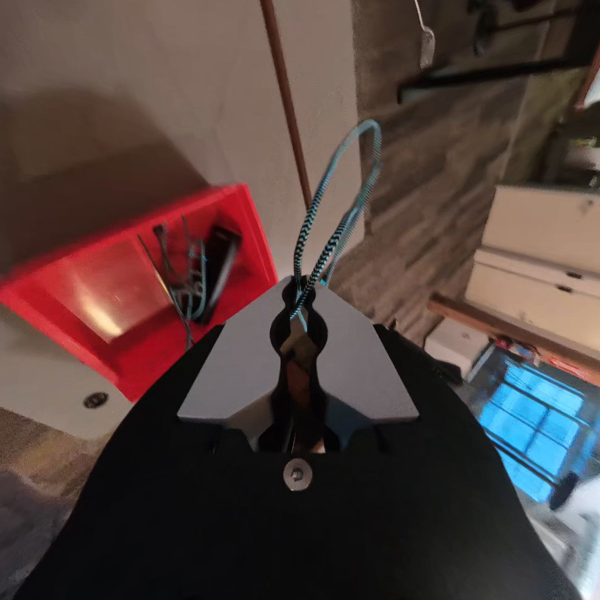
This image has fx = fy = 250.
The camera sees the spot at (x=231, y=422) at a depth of 6.4 centimeters.
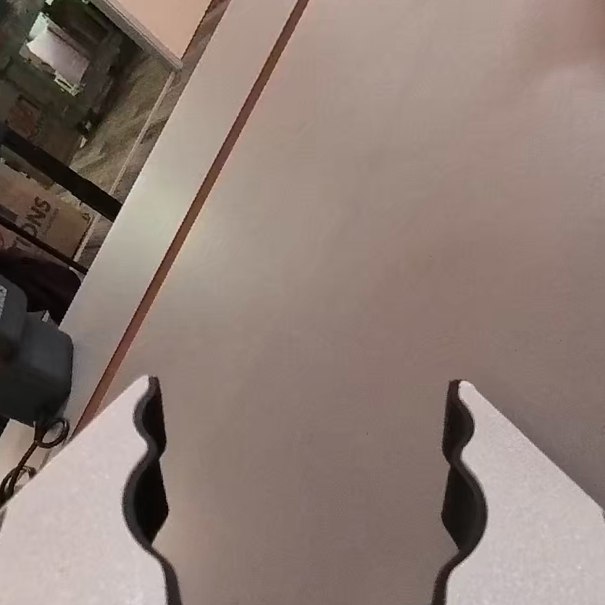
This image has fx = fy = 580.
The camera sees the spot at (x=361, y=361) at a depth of 20.1 centimeters.
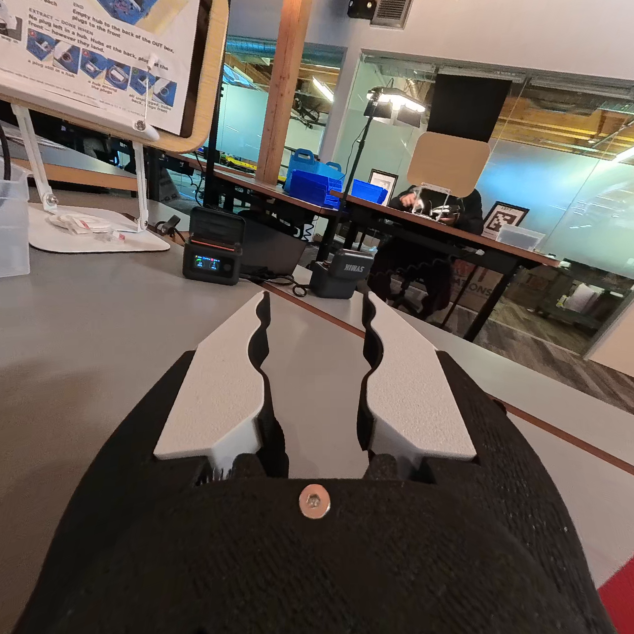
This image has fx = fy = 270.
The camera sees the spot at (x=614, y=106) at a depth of 252.6 centimeters.
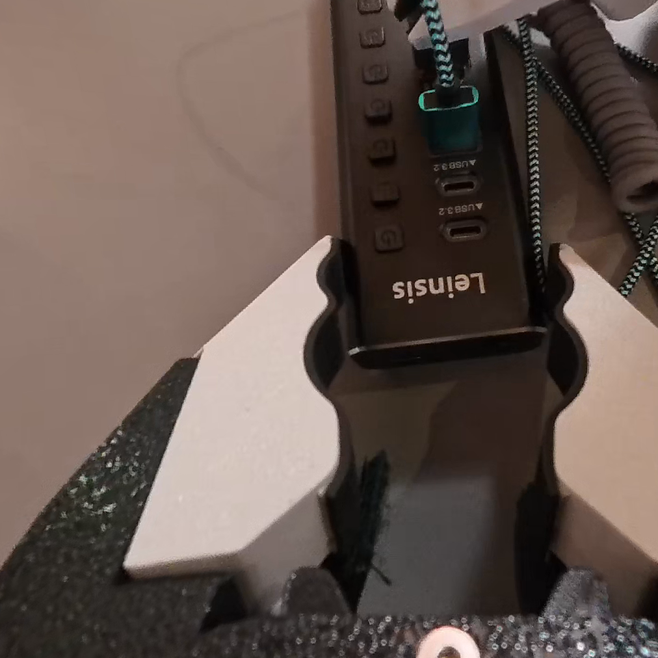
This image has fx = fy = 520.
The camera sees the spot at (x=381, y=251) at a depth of 13.6 centimeters.
